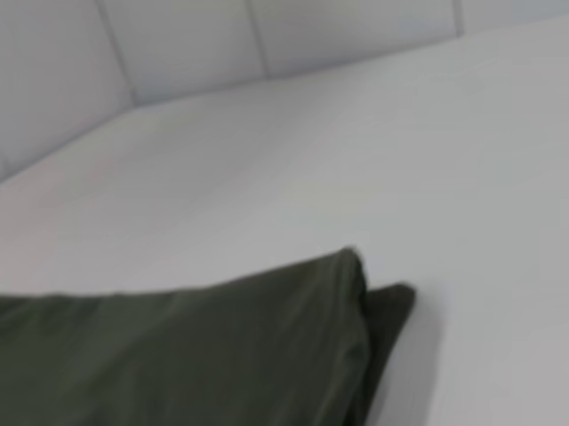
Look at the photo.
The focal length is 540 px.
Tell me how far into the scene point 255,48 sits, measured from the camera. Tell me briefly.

1.126 metres from the camera.

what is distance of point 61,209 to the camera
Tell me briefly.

About 0.738 metres.

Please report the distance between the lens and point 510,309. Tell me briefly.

About 0.305 metres.

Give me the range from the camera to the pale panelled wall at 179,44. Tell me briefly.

1.197 metres from the camera.

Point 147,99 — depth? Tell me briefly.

About 1.313 metres.

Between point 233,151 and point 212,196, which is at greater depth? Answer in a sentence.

The farther one is point 233,151.

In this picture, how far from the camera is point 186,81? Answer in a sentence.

I'd say 1.240 metres.

